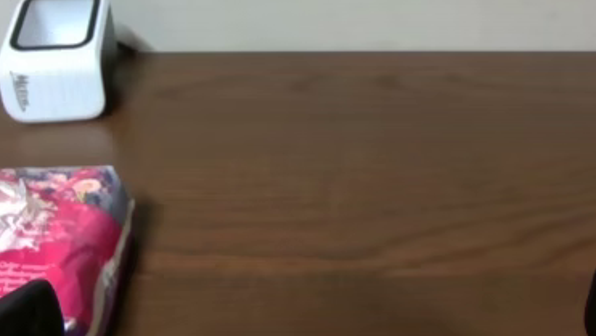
The surface at [367, 208] sits 37.5 cm from the camera.
The surface at [563, 20] sits 58.2 cm from the camera.
The surface at [21, 270] sits 25.3 cm from the camera.
The surface at [204, 335] sits 29.1 cm from the camera.
The surface at [484, 180] sits 39.9 cm from the camera.
The surface at [524, 153] sits 42.7 cm from the camera.
